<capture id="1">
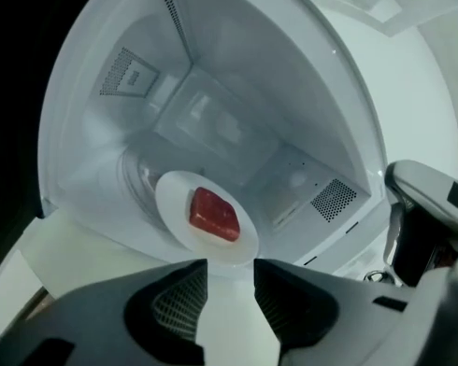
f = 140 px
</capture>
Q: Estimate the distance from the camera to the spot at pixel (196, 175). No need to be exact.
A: 21 cm
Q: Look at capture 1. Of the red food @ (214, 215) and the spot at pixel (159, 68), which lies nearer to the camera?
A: the red food @ (214, 215)
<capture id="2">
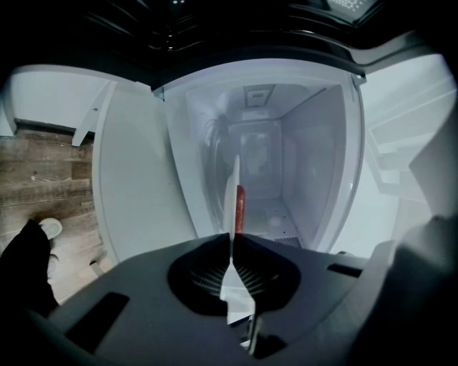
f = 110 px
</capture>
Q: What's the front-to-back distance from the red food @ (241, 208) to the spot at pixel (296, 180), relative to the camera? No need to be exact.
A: 14 cm
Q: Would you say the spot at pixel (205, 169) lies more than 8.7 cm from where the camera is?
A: yep
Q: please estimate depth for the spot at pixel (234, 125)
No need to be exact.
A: 31 cm
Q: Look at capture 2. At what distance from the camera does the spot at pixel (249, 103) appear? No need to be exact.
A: 22 cm
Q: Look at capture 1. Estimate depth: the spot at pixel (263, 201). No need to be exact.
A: 29 cm
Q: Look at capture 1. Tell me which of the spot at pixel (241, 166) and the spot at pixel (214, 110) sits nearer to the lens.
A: the spot at pixel (214, 110)
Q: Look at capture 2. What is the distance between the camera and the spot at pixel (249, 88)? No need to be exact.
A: 15 cm
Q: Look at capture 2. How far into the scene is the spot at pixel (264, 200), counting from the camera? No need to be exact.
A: 37 cm
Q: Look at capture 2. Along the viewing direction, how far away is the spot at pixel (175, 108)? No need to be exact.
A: 10 cm
